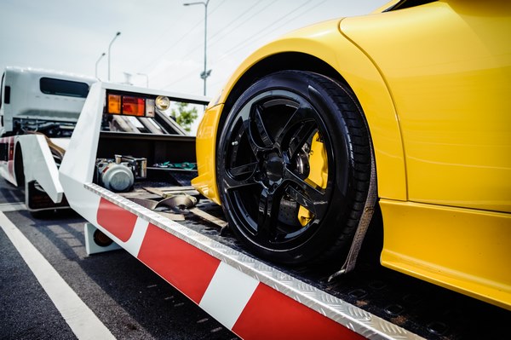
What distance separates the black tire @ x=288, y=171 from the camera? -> 134.4 centimetres
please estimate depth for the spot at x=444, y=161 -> 101.3 centimetres
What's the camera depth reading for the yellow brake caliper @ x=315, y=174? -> 136.4 centimetres
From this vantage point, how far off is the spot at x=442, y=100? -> 101.1 centimetres
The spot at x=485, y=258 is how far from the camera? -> 95.9 centimetres
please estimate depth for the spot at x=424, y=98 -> 103.9 centimetres
